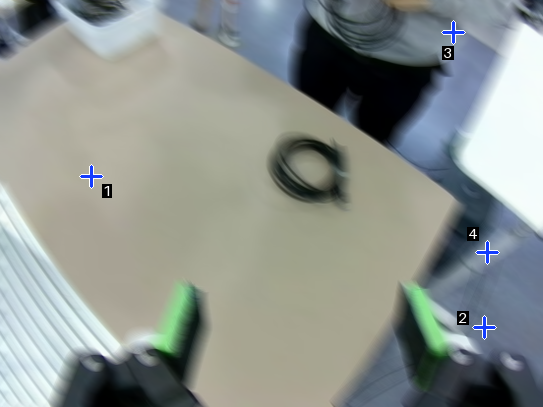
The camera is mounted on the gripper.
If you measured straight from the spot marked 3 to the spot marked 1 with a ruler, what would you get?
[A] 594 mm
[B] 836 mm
[B] 836 mm
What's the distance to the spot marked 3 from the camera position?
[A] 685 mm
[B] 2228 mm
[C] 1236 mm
[A] 685 mm
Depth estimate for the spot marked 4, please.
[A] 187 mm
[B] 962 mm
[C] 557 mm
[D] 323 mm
[B] 962 mm
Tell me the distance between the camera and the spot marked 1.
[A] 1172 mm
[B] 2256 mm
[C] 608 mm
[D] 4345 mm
[C] 608 mm
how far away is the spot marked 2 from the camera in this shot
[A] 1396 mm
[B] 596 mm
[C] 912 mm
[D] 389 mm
[A] 1396 mm
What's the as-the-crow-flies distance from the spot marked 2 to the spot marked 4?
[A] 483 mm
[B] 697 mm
[B] 697 mm
